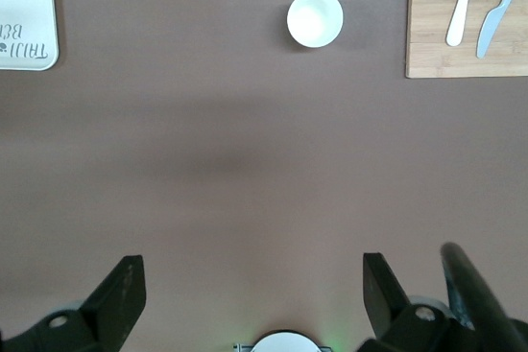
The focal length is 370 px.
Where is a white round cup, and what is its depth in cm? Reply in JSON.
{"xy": [315, 19], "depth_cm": 54.4}
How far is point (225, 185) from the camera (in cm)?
64.1
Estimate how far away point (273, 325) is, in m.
0.69
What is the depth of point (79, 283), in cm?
68.8
